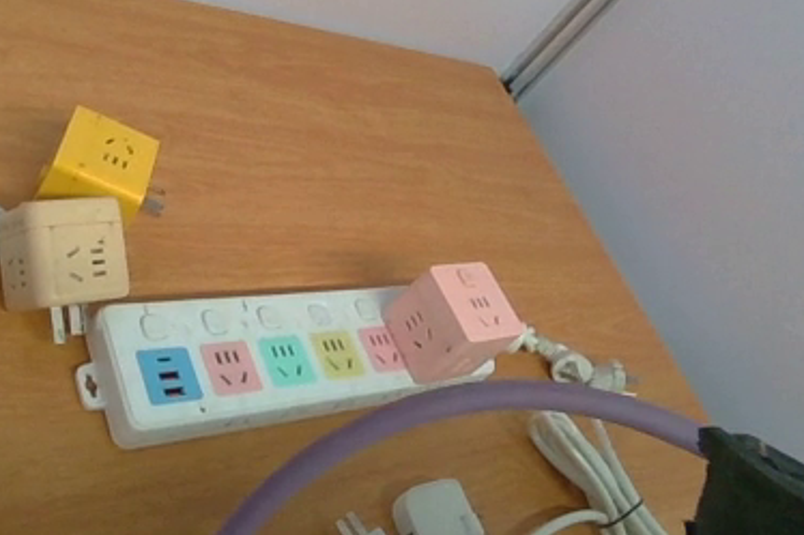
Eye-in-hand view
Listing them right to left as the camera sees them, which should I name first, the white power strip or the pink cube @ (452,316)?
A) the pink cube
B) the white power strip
A)
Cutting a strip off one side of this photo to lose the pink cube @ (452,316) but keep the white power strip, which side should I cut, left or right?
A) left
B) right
B)
